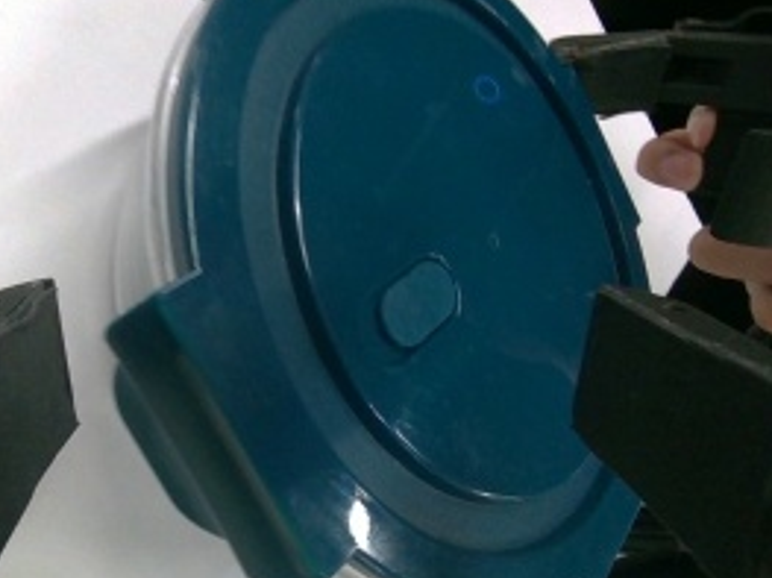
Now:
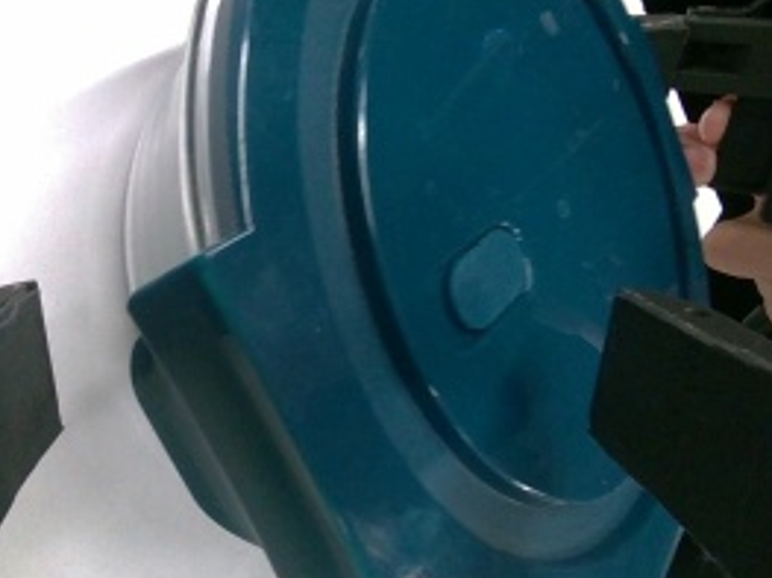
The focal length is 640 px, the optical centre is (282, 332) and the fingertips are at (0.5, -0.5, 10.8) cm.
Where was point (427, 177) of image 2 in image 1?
[358, 220]
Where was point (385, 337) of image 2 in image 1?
[323, 356]
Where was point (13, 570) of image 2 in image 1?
[21, 572]
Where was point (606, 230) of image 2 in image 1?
[543, 259]
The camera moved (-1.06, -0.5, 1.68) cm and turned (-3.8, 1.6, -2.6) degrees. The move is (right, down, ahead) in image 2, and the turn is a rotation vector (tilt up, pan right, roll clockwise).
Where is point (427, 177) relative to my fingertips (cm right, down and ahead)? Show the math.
Match in image 1: (358, 220)
Lens distortion: small
Corrected for the turn = (358, 220) rotated by (3.8, -1.6, 2.6) degrees = (347, 179)
Shift in x = 347 - 427 = -80 px
Pixels from centre = 347 - 282 = 65 px
Depth = (focal length · move right - pixels from centre · move ahead) / shift = (640 · (-1.06) - 65 · 1.68) / (-80) = (-678.4 - 109.2) / (-80) = -787.6 / (-80) = 9.8 cm
Right of the camera = (x - centre x) · depth / focal length = (427 - 282) · 9.8 / 640 = 2.2 cm
Down from the camera = (y - centre y) · depth / focal length = (177 - 332) · 9.8 / 640 = -2.4 cm
Offset = (right, down, depth) - fingertips = (2.2, -2.4, 9.8) - (0.5, -0.5, 10.8) = (1.7, -1.9, -1.0) cm
Between the fingers? no
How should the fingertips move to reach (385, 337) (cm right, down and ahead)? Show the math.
Match in image 1: (323, 356)
Lens distortion: small
Corrected for the turn = (323, 356) rotated by (3.8, -1.6, 2.6) degrees = (305, 315)
Shift in x = 305 - 385 = -80 px
Pixels from centre = 305 - 282 = 23 px
Depth = (focal length · move right - pixels from centre · move ahead) / shift = (640 · (-1.06) - 23 · 1.68) / (-80) = (-678.4 - 38.64) / (-80) = -717.04 / (-80) = 9.0 cm
Right of the camera = (x - centre x) · depth / focal length = (385 - 282) · 9.0 / 640 = 1.4 cm
Down from the camera = (y - centre y) · depth / focal length = (337 - 332) · 9.0 / 640 = 0.1 cm
Offset = (right, down, depth) - fingertips = (1.4, 0.1, 9.0) - (0.5, -0.5, 10.8) = (0.9, 0.6, -1.8) cm
Between the fingers? yes
